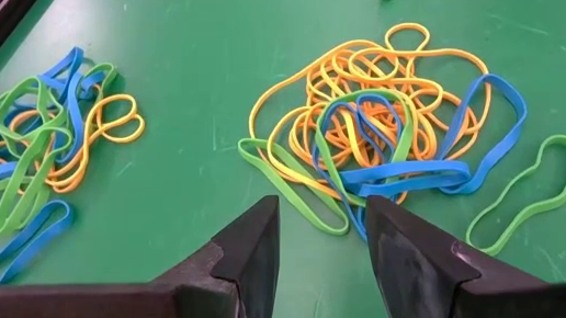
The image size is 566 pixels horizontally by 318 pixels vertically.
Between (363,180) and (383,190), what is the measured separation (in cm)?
1.0

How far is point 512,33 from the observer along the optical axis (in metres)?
0.215

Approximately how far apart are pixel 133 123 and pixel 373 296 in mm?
193

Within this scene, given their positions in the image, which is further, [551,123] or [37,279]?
[37,279]

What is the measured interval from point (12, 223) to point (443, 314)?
0.832 feet

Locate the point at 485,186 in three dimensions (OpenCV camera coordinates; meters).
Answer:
(0.102, 0.014, 0.177)

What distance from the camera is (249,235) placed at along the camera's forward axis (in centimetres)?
7.8

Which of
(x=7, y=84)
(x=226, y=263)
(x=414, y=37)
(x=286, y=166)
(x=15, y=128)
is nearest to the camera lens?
(x=226, y=263)

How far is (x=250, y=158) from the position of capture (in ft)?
0.686

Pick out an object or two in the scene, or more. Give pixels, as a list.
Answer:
- loose green band (529, 192)

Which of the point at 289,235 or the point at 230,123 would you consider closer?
the point at 289,235

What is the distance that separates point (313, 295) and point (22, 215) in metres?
0.189

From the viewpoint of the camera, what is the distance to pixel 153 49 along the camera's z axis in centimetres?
28.5

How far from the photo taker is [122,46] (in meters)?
0.296

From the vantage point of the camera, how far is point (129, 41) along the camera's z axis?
29.8 centimetres

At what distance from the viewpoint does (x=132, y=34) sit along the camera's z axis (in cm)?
30.2

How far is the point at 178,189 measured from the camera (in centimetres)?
21.9

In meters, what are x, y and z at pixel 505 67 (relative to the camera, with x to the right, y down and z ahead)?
(0.132, -0.054, 0.205)
